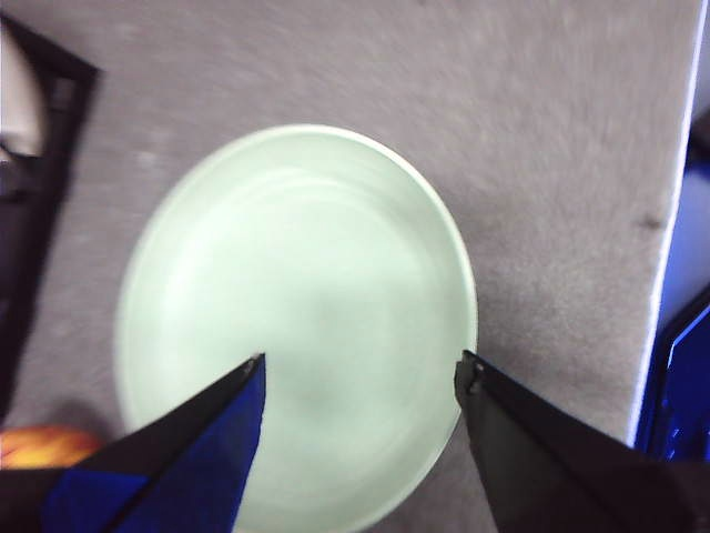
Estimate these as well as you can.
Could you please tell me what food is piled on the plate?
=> There is no food on the plate; it is empty.
Which one is closer up, the spot at <354, 243> or the spot at <549, 332>?
=> spot at <549, 332>
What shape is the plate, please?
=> The plate is round.
Identify whichever of the point at <44, 448> and the spot at <217, 30> lies farther from the camera.
=> spot at <217, 30>
I wonder if the spot at <123, 509> is further away from the camera than the plate at <301, 322>. True or false?
=> False
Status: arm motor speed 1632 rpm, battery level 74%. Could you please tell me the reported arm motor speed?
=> 1632 rpm
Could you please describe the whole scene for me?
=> A pale green plate lies on a grey surface, with the two dark fingers of a gripper reaching in from the bottom of the view. Part of a black object shows at the left edge, with a blurry orange and red item below it. Something bright blue is visible along the right side.
